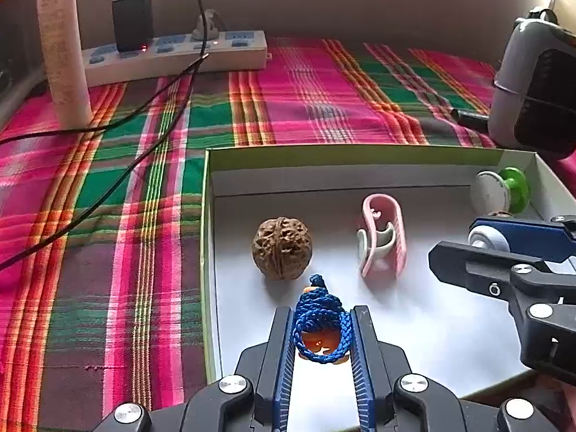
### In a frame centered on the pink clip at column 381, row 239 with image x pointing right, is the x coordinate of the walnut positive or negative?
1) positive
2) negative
2

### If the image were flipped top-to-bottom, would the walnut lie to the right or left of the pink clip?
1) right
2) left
2

